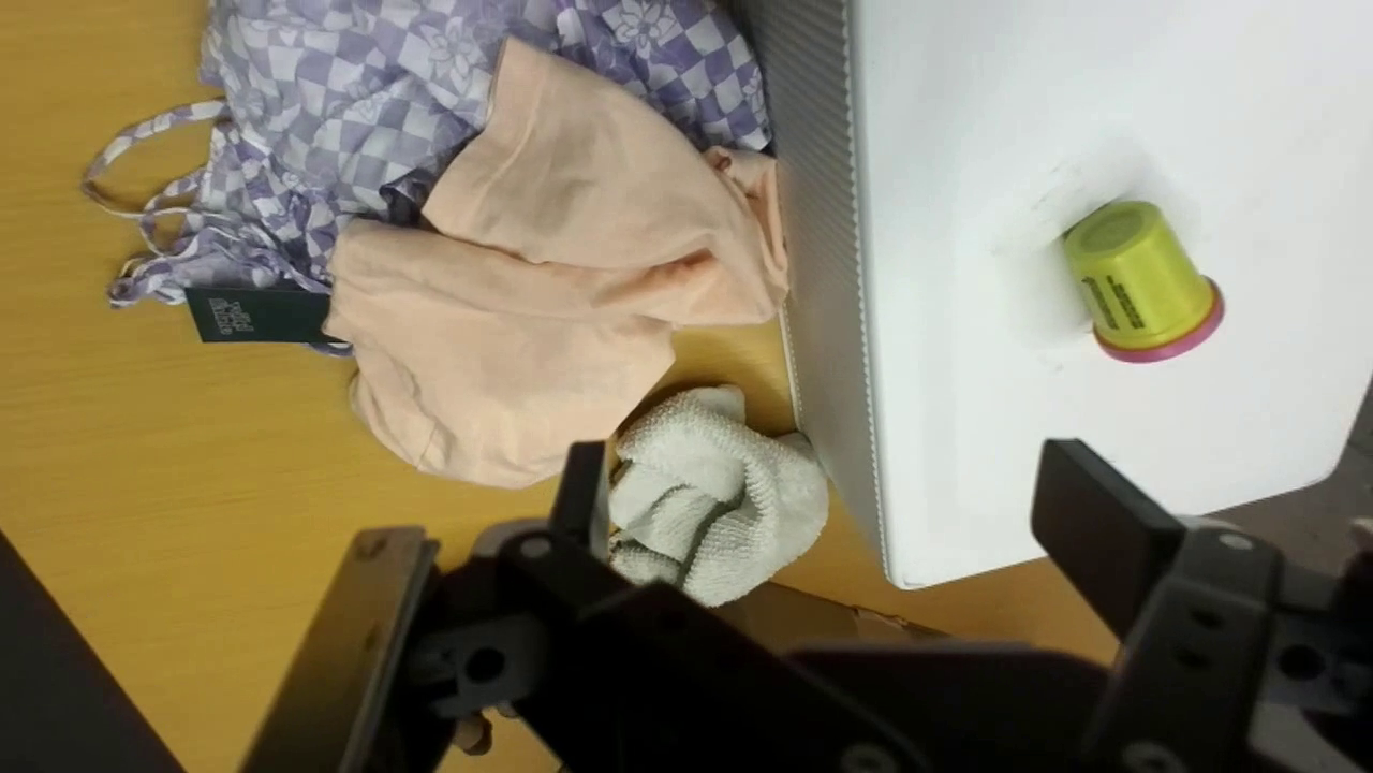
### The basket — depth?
Approximately 389 millimeters

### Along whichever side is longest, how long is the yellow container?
Approximately 68 millimeters

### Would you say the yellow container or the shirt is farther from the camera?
The shirt

